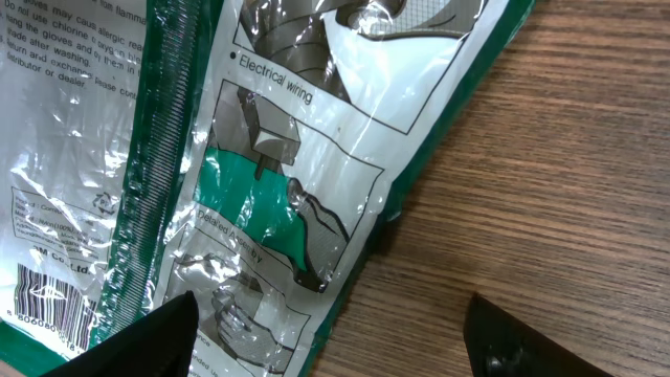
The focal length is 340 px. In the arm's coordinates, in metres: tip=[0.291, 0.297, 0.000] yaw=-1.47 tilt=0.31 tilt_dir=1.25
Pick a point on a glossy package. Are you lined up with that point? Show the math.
Glossy package: pixel (304, 94)
Going straight down, the gripper lands at: (337, 299)
Gap right in the image ≈ -0.008 m
Gap up in the image ≈ 0.058 m
Image right, in the arm's axes = (cos(yaw), sin(yaw)) = (cos(-1.47), sin(-1.47)) = (0.101, -0.995)
Image up, in the arm's axes = (-sin(yaw), cos(yaw)) = (0.995, 0.101)
Move = gap right × image right + gap up × image up = -0.008 × (0.101, -0.995) + 0.058 × (0.995, 0.101) = (0.057, 0.014) m
Goal = tip + move = (0.291, 0.297) + (0.057, 0.014) = (0.348, 0.311) m
Length of the move = √(0.057² + 0.014²) = 0.059 m
Lined up (within 0.02 m)? 0.059 ≥ 0.02, so no
